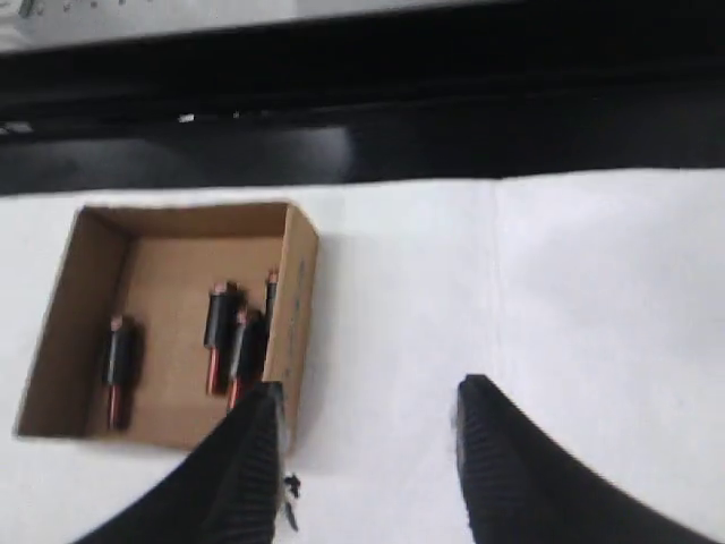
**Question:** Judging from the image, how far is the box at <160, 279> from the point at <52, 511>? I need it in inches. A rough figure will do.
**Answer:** Roughly 6 inches

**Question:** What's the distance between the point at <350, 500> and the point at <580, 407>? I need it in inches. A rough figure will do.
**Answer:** Roughly 5 inches

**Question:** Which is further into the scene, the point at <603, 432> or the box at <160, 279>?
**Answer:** The box at <160, 279>

